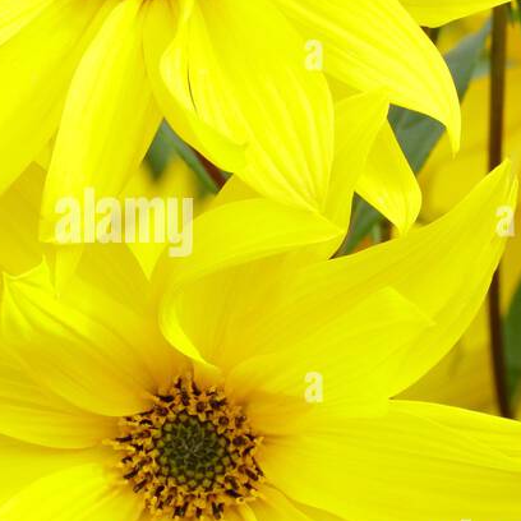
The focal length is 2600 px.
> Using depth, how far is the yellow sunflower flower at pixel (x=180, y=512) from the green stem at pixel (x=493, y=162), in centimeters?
5 cm
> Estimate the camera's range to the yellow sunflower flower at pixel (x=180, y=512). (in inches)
10 in
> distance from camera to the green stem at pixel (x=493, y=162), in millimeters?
277 mm
